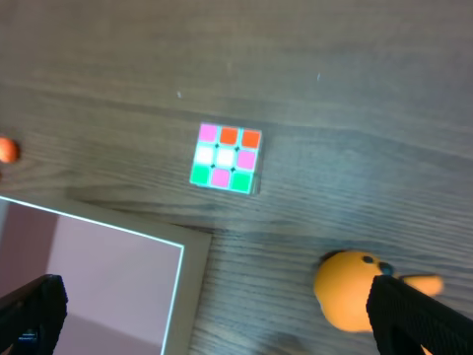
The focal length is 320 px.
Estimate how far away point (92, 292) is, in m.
0.360
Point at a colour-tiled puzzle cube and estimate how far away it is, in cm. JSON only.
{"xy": [229, 144], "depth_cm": 28.1}
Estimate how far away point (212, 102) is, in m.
0.349
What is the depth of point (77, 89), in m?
0.394
